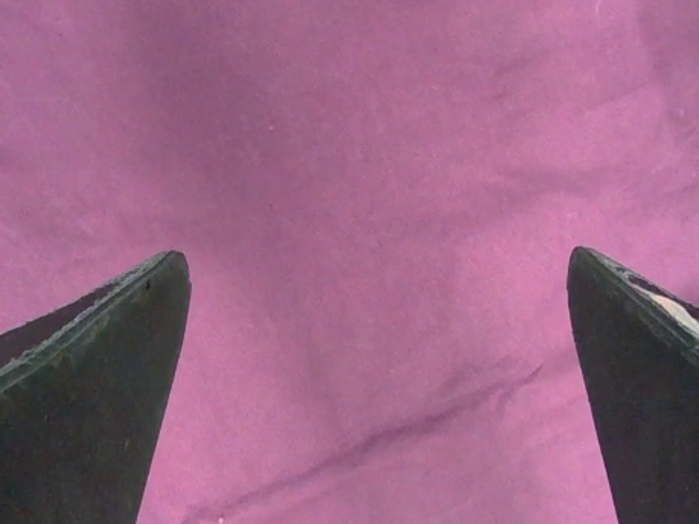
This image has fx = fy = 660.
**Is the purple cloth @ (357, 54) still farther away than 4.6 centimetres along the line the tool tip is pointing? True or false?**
true

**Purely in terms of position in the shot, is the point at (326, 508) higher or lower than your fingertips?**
lower

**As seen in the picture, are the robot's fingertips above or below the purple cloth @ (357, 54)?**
below

